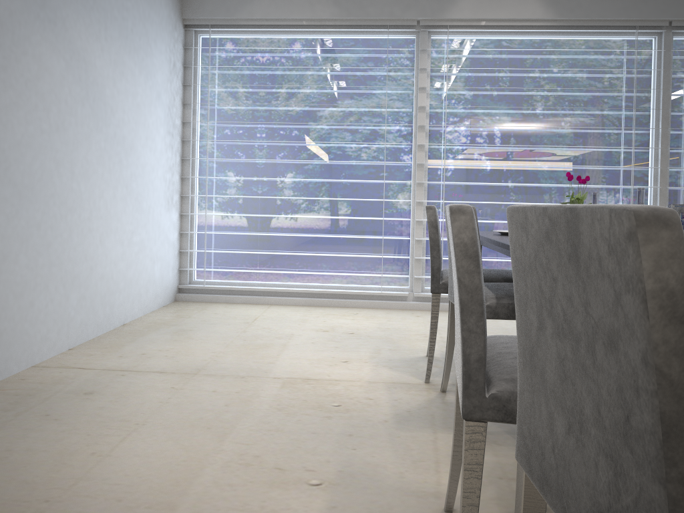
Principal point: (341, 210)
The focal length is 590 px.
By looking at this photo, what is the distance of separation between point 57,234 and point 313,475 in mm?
1835

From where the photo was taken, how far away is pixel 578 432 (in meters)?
0.65

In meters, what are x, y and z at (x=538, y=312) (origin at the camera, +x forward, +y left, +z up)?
(0.75, -0.25, -0.13)

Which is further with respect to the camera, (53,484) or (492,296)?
(492,296)

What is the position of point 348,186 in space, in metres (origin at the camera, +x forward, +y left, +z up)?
(4.50, -0.05, 0.18)

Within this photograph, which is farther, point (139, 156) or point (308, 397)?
point (139, 156)

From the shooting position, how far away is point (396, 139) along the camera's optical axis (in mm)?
4470

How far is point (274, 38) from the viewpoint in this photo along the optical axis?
453 cm

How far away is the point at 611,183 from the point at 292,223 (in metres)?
2.39

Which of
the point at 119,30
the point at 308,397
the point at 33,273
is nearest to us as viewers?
the point at 308,397

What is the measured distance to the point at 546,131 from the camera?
439 cm

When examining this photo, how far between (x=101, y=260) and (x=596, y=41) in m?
3.71

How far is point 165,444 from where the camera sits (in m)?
1.82

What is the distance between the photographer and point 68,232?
114 inches

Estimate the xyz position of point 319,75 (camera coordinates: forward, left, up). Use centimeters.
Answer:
(451, 17, 102)

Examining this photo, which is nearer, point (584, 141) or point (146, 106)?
point (146, 106)

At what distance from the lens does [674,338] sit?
1.59 feet

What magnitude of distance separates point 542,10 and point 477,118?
88 centimetres

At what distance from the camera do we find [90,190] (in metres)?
3.11

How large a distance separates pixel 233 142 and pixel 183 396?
2.61 metres

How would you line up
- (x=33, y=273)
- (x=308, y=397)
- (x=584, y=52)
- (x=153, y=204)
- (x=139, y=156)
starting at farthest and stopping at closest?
(x=584, y=52)
(x=153, y=204)
(x=139, y=156)
(x=33, y=273)
(x=308, y=397)

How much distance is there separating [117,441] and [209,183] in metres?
2.91

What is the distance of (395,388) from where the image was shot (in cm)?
244
